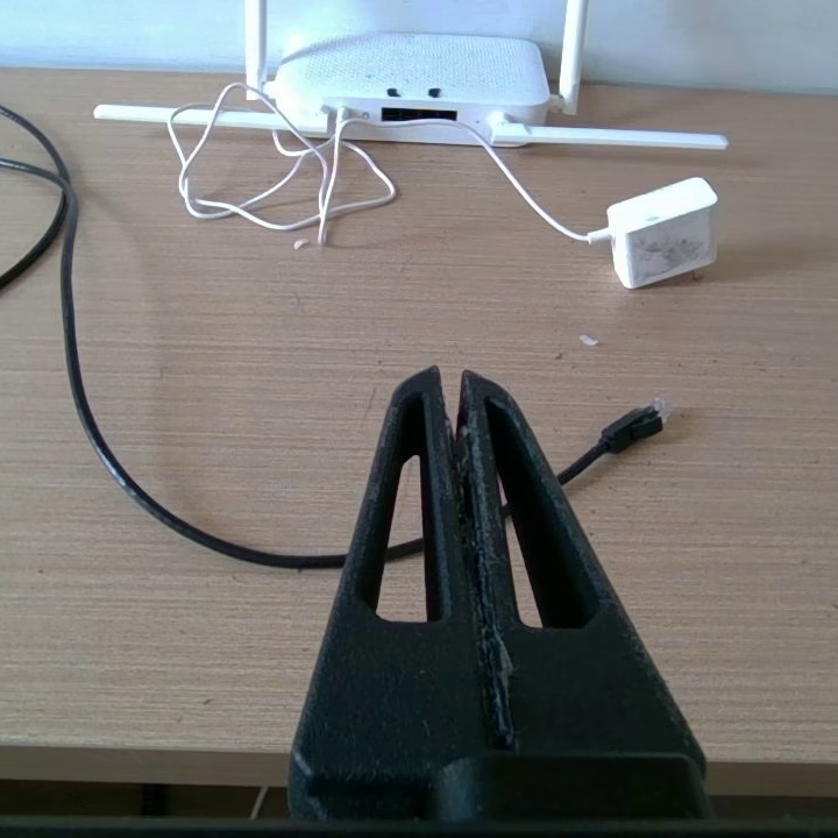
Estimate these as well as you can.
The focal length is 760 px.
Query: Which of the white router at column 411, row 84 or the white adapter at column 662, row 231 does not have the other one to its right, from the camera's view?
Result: the white adapter
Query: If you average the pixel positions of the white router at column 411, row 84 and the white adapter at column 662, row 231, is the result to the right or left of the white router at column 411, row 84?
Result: right
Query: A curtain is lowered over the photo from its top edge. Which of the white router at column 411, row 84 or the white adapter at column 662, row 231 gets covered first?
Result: the white router
